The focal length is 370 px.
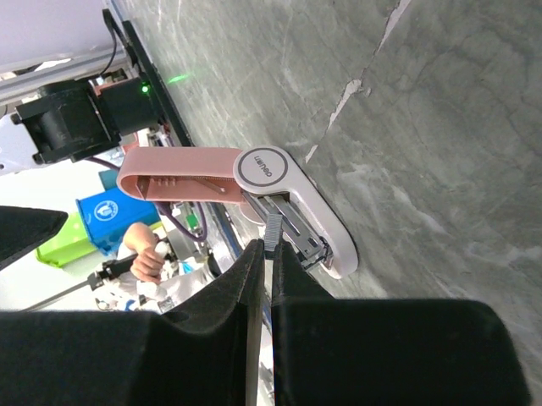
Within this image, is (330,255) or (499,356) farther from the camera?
(330,255)

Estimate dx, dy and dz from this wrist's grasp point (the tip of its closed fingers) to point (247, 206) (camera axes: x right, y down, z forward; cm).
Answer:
(-1.1, -1.6, 2.4)

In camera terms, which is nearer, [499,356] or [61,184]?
[499,356]

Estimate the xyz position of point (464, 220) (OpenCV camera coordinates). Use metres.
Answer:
(0.044, 0.004, 0.081)

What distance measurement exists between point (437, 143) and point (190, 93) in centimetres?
26.9

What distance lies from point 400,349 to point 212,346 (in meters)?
0.024

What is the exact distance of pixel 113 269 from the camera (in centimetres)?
111.1

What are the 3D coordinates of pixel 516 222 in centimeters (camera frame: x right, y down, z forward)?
(4.7, 0.4, 6.8)

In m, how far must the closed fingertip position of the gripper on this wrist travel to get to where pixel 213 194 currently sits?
0.043

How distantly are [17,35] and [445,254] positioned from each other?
31.27 inches

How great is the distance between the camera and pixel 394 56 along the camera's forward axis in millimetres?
79

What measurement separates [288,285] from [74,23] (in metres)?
0.772

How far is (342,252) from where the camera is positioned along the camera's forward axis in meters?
0.137

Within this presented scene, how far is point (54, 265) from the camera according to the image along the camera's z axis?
2.654 meters

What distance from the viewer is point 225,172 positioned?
160 millimetres

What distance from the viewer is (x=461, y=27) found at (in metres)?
0.061

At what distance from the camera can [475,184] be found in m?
0.073

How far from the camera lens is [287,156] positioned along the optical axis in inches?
6.24

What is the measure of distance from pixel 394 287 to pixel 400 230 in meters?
0.028

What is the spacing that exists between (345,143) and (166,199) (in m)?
0.097

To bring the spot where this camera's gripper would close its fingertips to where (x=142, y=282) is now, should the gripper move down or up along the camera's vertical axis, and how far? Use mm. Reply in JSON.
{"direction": "down", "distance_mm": 195}

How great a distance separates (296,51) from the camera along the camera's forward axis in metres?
0.117

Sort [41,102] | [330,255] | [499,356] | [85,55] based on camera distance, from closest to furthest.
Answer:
[499,356]
[330,255]
[41,102]
[85,55]

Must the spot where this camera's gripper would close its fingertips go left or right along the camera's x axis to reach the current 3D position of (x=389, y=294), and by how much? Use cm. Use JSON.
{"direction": "right", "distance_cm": 4.2}

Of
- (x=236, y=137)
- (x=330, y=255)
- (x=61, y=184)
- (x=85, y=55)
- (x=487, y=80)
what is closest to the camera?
(x=487, y=80)

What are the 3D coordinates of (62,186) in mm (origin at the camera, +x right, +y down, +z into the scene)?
(-1372, -109, 2463)

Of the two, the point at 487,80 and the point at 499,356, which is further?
the point at 487,80
